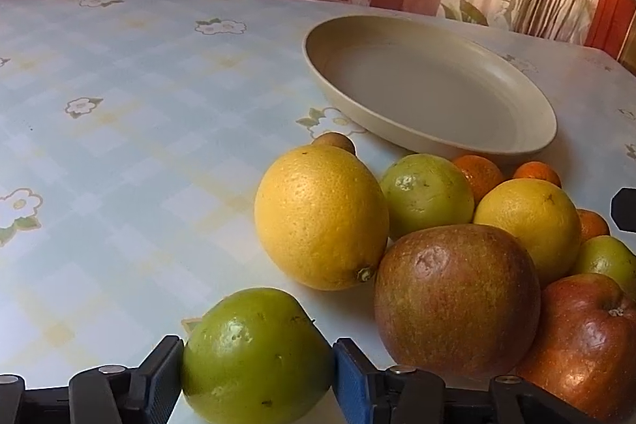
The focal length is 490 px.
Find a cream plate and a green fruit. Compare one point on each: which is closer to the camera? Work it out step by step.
Cream plate: at (422, 86), depth: about 35.0 cm
Green fruit: at (256, 363), depth: about 12.5 cm
Depths: 12.5 < 35.0
Answer: green fruit
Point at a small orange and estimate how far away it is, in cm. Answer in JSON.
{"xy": [484, 175], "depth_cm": 23.6}
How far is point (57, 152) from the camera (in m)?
0.26
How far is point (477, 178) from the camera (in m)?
0.23
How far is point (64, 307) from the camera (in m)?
0.19
